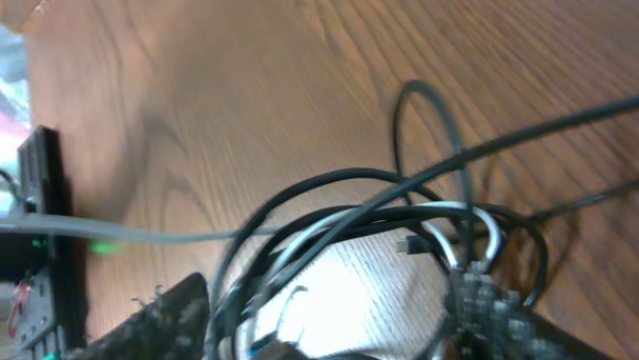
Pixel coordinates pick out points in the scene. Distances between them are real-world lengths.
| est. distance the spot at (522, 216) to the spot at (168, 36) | 0.444 m. |
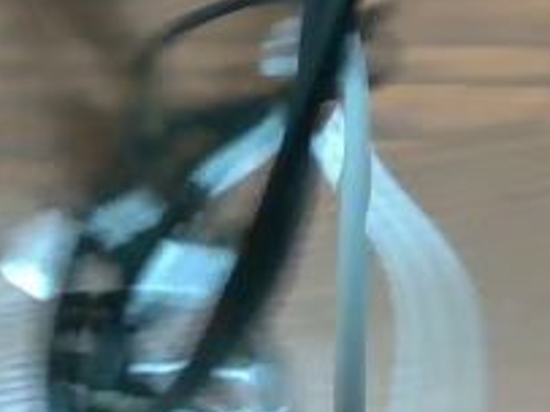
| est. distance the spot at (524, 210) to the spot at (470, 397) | 0.073 m. |
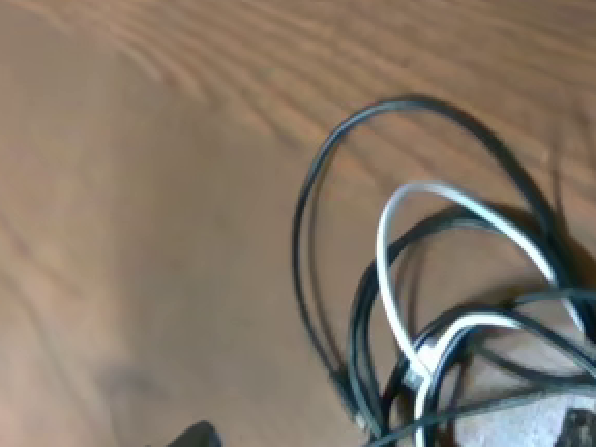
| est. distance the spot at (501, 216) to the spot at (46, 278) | 0.441 m. |
